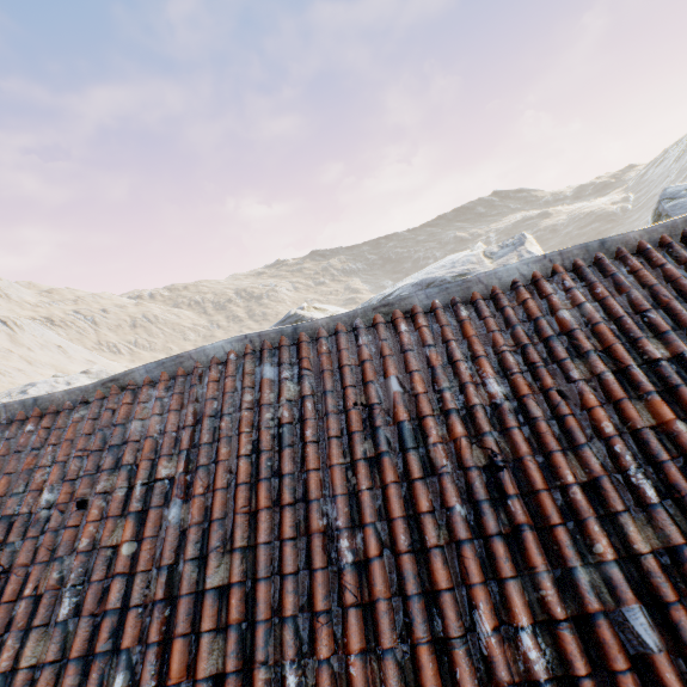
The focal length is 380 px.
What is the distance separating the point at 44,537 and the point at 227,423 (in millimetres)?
1659

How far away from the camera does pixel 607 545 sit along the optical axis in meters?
2.17

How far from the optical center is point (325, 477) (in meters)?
2.88

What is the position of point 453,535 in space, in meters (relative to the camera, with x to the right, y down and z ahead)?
(0.69, 1.20, 2.41)

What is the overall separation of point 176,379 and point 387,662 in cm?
290

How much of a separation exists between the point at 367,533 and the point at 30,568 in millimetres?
2729

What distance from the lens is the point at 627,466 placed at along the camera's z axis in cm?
235

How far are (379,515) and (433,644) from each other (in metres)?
0.73

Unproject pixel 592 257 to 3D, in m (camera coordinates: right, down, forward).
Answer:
(2.24, -0.77, 3.38)

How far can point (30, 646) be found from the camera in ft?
8.81

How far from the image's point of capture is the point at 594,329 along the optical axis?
2.97m

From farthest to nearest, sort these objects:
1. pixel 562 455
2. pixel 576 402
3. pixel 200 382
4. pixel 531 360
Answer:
1. pixel 200 382
2. pixel 531 360
3. pixel 576 402
4. pixel 562 455

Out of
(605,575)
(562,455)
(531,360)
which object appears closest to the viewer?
(605,575)

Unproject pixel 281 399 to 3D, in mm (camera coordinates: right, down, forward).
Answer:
(-537, 485, 3336)

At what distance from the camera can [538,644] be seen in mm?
2009

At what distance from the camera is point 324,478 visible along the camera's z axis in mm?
2876

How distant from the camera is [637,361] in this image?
276 cm

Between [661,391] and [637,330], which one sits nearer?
[661,391]

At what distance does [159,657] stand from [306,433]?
1627mm

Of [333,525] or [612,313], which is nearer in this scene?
[333,525]

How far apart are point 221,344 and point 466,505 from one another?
2.65 metres

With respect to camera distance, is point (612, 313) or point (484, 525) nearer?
point (484, 525)

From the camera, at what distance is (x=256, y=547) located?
2.67 m
